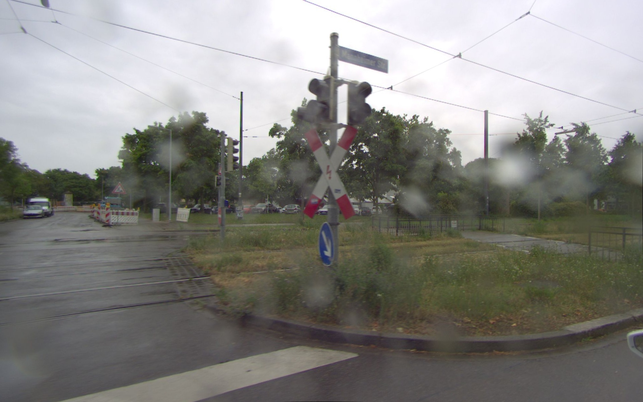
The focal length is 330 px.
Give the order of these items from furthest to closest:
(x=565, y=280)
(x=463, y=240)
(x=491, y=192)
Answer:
(x=491, y=192) → (x=463, y=240) → (x=565, y=280)

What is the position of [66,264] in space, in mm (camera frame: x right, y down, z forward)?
(-5998, 1367, 7692)

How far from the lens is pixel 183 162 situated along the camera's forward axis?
27.8 metres

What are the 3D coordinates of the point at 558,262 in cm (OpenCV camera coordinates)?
(459, 112, 646)

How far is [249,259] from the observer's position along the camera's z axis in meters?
7.68

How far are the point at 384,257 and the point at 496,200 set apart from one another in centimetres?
3621

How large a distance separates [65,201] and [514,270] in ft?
306

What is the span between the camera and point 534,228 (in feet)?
62.1

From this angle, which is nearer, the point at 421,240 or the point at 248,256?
the point at 248,256

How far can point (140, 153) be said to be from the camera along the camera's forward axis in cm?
3315

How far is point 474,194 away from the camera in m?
35.5

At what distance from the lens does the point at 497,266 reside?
644cm

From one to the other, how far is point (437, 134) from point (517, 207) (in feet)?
54.7

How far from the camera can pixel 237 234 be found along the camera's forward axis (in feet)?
39.9

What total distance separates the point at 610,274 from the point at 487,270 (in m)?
1.77

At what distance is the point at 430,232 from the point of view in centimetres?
1539

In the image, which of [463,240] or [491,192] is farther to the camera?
[491,192]

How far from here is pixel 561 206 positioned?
40.1 m

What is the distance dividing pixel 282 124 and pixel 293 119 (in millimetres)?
169

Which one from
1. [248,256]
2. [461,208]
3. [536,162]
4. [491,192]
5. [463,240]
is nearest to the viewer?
[248,256]

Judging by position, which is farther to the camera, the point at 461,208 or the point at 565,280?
the point at 461,208

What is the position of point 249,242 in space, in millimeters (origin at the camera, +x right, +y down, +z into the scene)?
(-2528, 1262, 11256)

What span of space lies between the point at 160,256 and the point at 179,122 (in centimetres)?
2160
